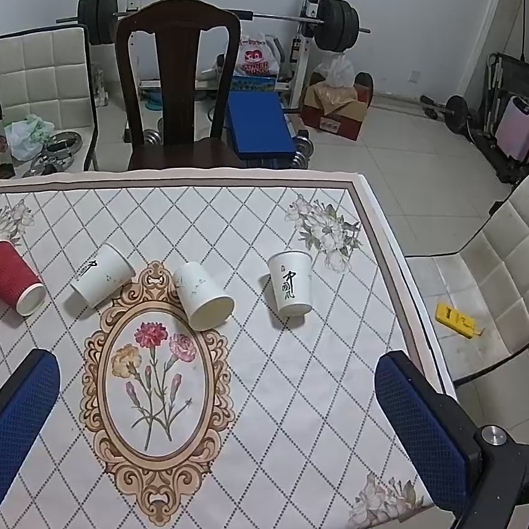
Suppose someone exchanges the positions of the red cup seen at (1,268) and the smaller white printed cup seen at (207,305); where would the red cup seen at (1,268) sit relative to the smaller white printed cup seen at (207,305) in the photo, left or right? Answer: right
Looking at this photo, which side of the smaller white printed cup seen at (207,305) holds the red cup seen at (1,268), right or left? Answer: left
